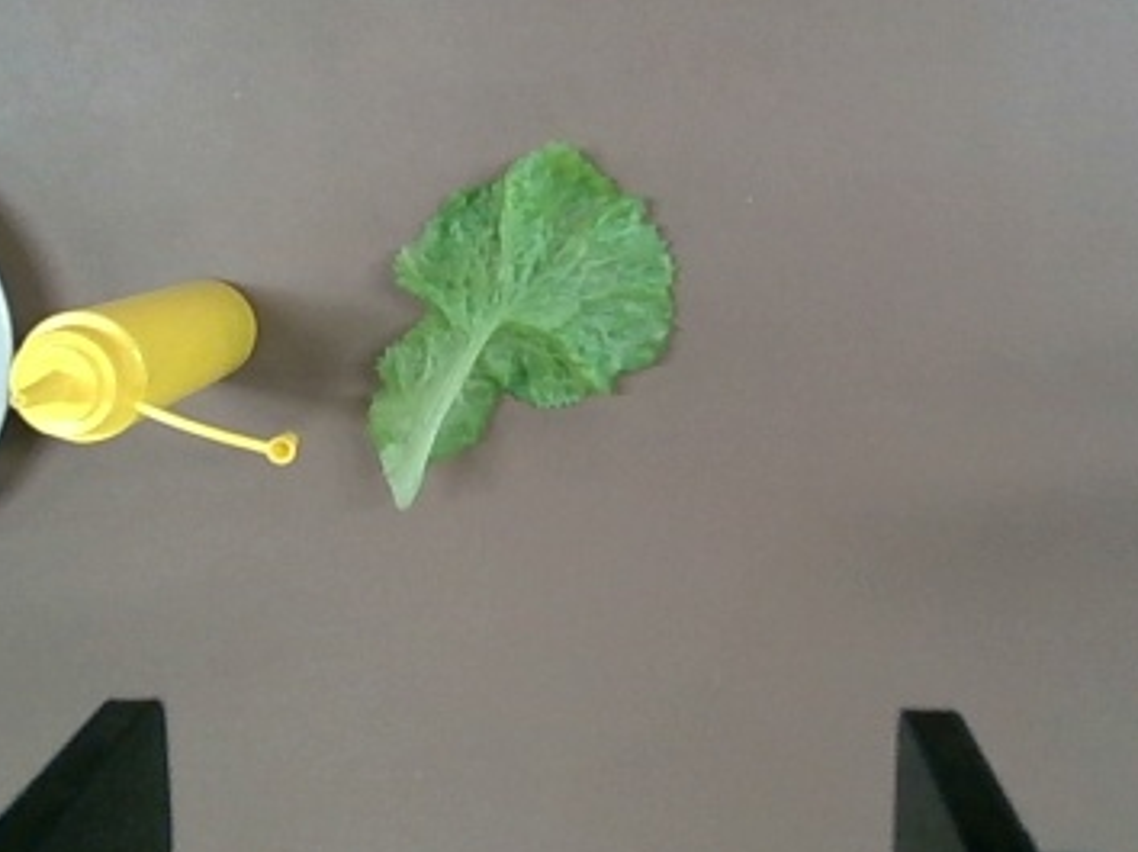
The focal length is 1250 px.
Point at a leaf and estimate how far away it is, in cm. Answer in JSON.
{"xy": [541, 271], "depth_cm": 56.0}
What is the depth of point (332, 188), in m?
0.575
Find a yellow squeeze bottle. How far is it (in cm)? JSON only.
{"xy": [107, 368], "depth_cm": 43.6}
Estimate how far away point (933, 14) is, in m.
0.563
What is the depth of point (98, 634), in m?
0.600
